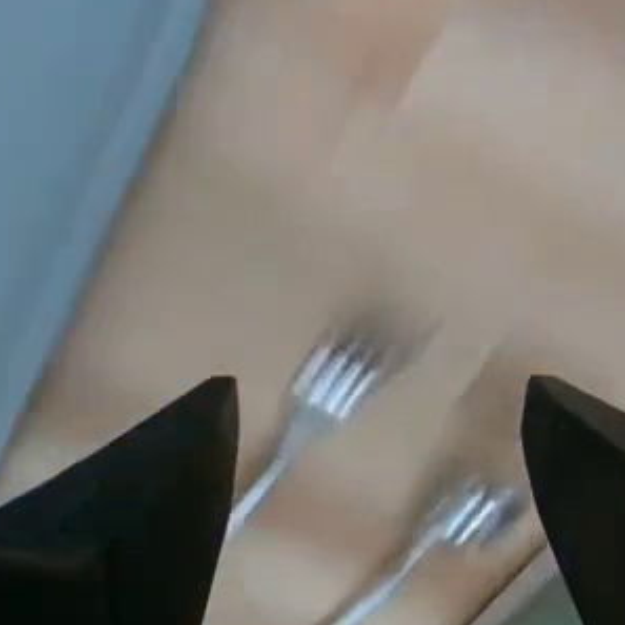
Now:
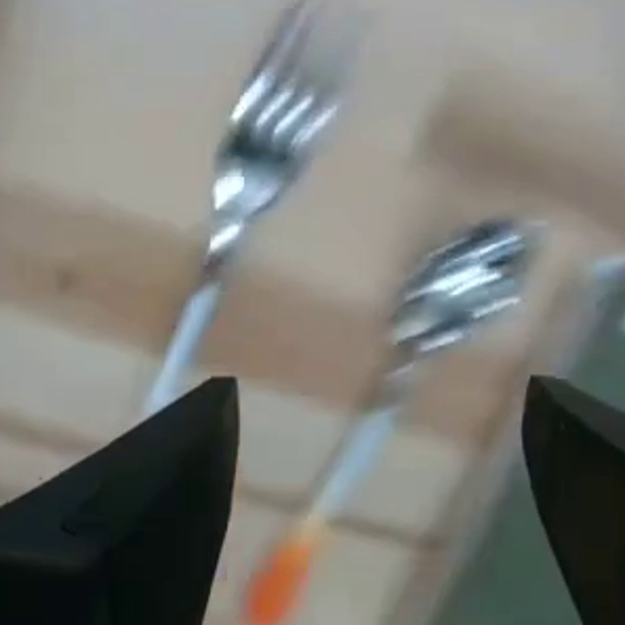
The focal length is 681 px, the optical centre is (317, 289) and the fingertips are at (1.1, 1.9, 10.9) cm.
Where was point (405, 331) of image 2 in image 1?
[420, 533]
